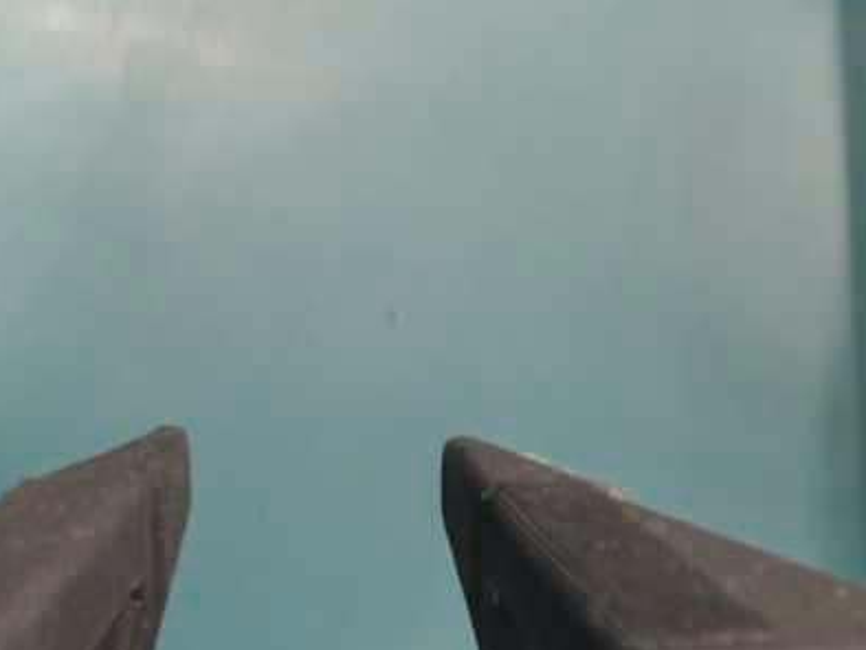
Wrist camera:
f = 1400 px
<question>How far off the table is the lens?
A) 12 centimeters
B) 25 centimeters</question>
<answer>B)</answer>
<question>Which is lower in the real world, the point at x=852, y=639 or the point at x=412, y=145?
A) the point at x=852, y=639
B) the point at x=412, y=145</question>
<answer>B)</answer>
